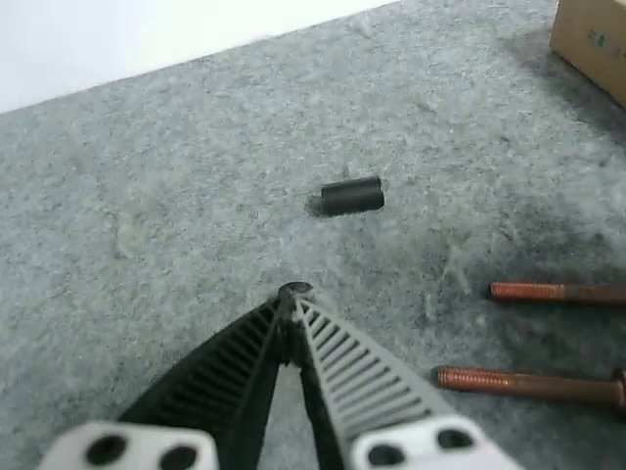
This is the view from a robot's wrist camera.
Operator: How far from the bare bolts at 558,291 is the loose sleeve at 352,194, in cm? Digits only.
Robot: 11.0
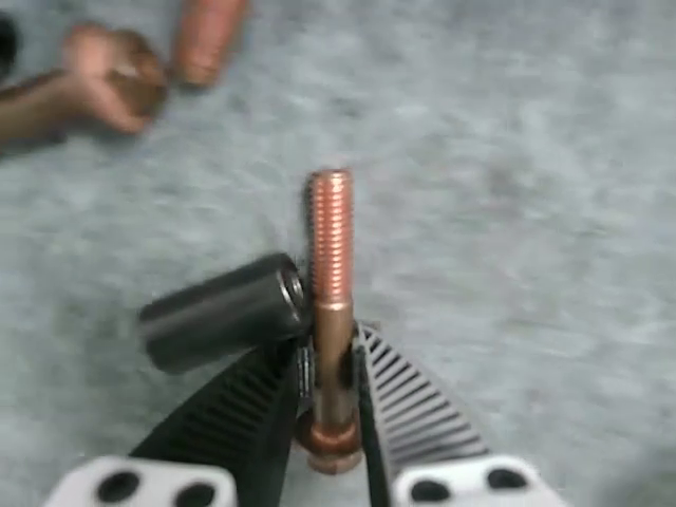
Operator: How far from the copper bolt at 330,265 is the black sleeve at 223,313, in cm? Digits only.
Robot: 2.8
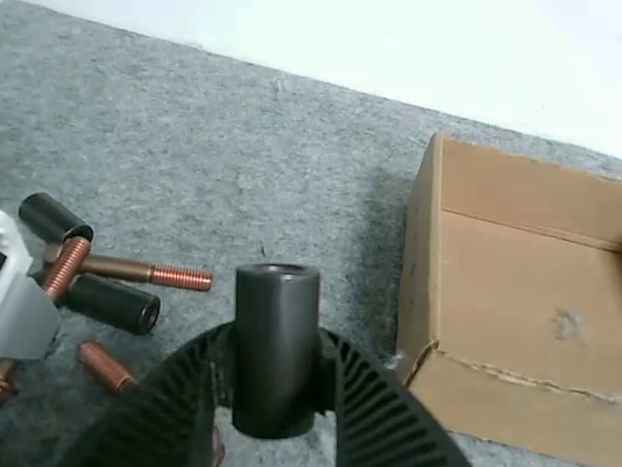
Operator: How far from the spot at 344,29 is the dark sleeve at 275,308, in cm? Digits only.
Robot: 34.8
